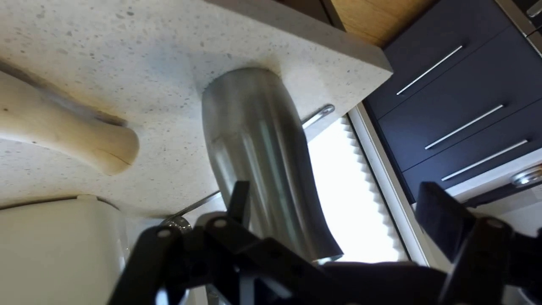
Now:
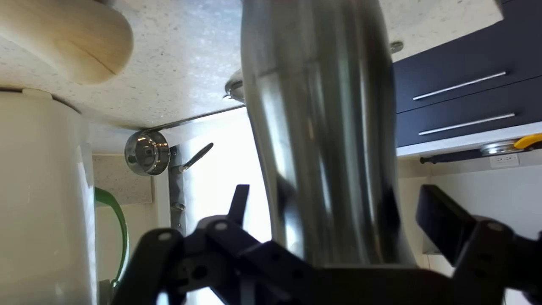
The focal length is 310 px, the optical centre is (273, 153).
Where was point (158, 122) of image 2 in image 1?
[179, 207]
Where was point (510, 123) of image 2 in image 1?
[527, 149]
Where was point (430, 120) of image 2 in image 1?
[448, 165]
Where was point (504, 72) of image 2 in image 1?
[501, 104]
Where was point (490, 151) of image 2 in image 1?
[522, 181]
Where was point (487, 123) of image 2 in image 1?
[504, 154]
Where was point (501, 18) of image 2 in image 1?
[391, 73]
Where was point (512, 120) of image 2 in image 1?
[527, 146]
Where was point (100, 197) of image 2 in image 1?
hidden
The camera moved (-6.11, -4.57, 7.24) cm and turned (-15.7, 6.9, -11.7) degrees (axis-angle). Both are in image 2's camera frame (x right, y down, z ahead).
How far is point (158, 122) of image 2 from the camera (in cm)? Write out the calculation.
Match in image 1: (179, 207)
Lens distortion: small
Corrected for the turn = (179, 207) rotated by (15.7, -6.9, 11.7) degrees = (136, 97)
Parallax in y = 97 − 122 = -25 px
Pixels from centre = 97 − 153 = -56 px
Depth = (focal length × move down − pixels from centre × move ahead) ÷ parallax = (310 × (-4.57) − (-56) × 7.24) ÷ (-25) = (-1416.7 − (-405.44)) ÷ (-25) = -1011.26 ÷ (-25) = 40.5 cm
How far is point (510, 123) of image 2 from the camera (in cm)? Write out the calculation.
Match in image 1: (527, 149)
Lens distortion: small
Corrected for the turn = (527, 149) rotated by (15.7, -6.9, 11.7) degrees = (478, 112)
Parallax in x = 478 − 510 = -32 px
Pixels from centre = 478 − 273 = 205 px
Depth = (focal length × move right − pixels from centre × move ahead) ÷ parallax = (310 × (-6.11) − 205 × 7.24) ÷ (-32) = (-1894.1 − 1484.2) ÷ (-32) = -3378.3 ÷ (-32) = 105.6 cm
